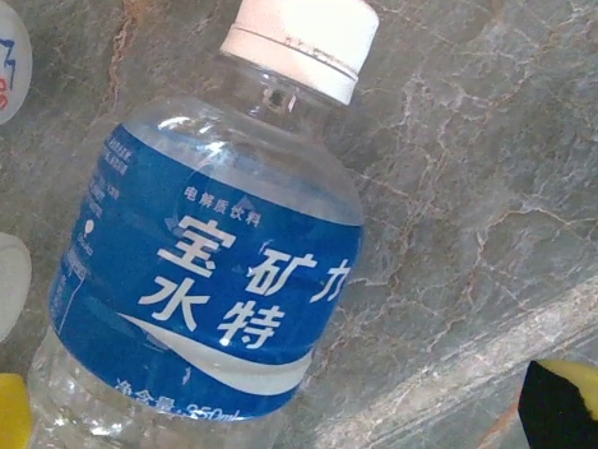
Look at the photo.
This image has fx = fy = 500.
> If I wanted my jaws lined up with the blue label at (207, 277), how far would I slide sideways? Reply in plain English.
12 mm left, more or less.
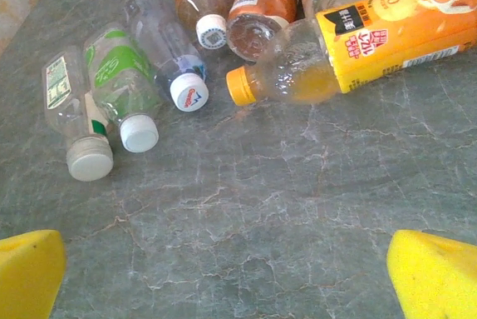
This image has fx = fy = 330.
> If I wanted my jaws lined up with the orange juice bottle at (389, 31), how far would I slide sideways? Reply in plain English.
105 mm right, more or less.
